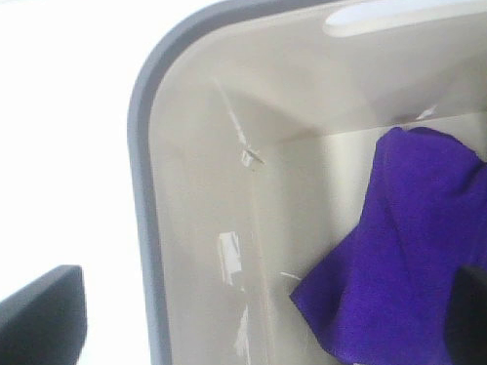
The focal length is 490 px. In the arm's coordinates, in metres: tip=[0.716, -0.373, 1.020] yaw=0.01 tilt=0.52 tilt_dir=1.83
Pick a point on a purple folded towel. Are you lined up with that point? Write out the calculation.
Purple folded towel: at (414, 252)
Spot straight below the gripper: (306, 263)
Error right in the image ≈ 0.073 m
Error up in the image ≈ 0.008 m
Image right, in the arm's axes = (cos(yaw), sin(yaw)) = (cos(0.01), sin(0.01)) = (1.000, 0.010)
Image up, in the arm's axes = (-sin(yaw), cos(yaw)) = (-0.010, 1.000)
Move = error right * image right + error up * image up = 0.073 * (1.000, 0.010) + 0.008 * (-0.010, 1.000) = (0.073, 0.009) m
Target = tip + move = (0.716, -0.373) + (0.073, 0.009) = (0.789, -0.364) m
Length of the move = sqrt(0.073^2 + 0.009^2) = 0.074 m
Lined up (within 0.02 m)? 0.074 >= 0.02, so no
